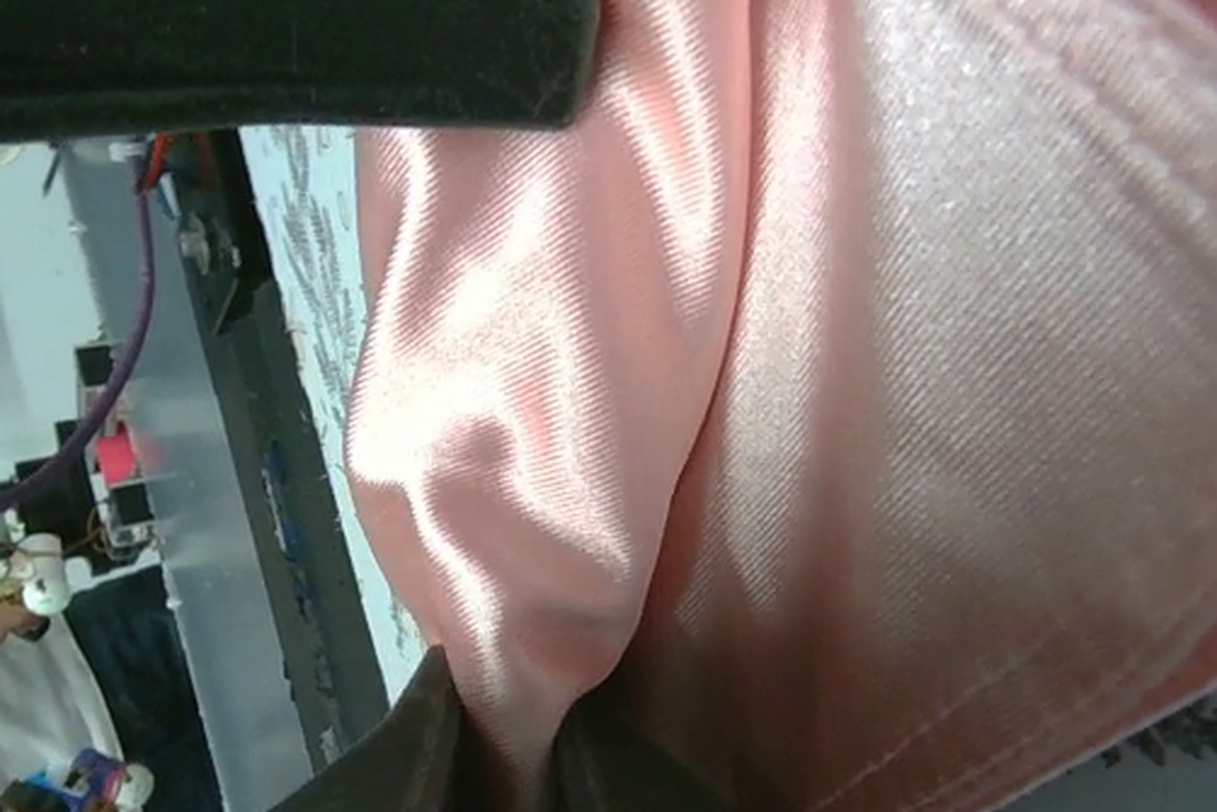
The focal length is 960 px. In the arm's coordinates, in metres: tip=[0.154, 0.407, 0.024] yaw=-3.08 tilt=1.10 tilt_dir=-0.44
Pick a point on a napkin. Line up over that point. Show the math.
Napkin: at (476, 473)
Spot straight below the gripper: (571, 649)
Offset right in the picture: about 0.024 m (measured parallel to the ground, though from here the point appears left of the landing spot)
Offset up in the picture: about 0.044 m
Picture right, in the arm's axes = (cos(yaw), sin(yaw)) = (cos(-3.08), sin(-3.08)) = (-0.998, -0.062)
Picture up, in the arm's axes = (-sin(yaw), cos(yaw)) = (0.062, -0.998)
Move = offset right * picture right + offset up * picture up = 0.024 * (-0.998, -0.062) + 0.044 * (0.062, -0.998) = (-0.021, -0.045) m
Target = tip + move = (0.154, 0.407) + (-0.021, -0.045) = (0.133, 0.362) m
Distance to move = sqrt((-0.021)^2 + (-0.045)^2) = 0.050 m
Lined up before the move (within 0.02 m)? 0.050 >= 0.02, so no
